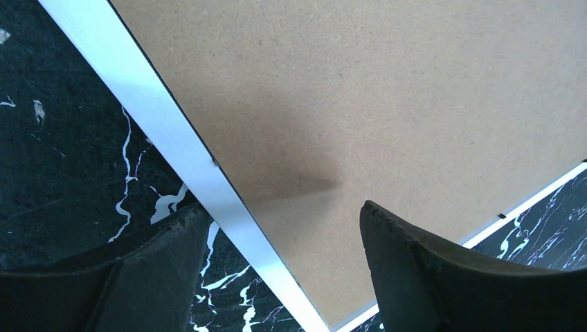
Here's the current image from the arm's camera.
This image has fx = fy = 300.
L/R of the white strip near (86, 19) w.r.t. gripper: left
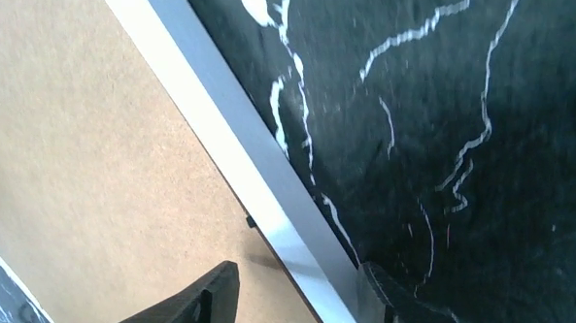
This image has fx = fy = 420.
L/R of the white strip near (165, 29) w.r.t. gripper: left
